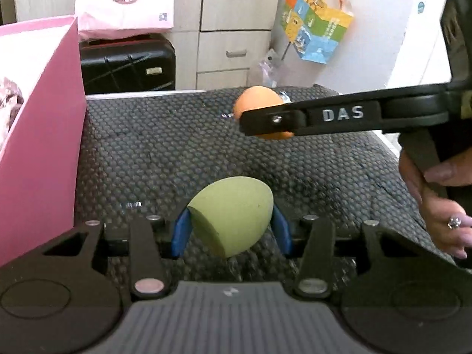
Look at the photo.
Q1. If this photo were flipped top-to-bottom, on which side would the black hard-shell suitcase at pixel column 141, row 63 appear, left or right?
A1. left

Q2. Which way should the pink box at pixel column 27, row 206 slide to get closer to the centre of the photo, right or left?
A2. right

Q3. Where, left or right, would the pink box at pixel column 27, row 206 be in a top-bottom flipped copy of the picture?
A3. left

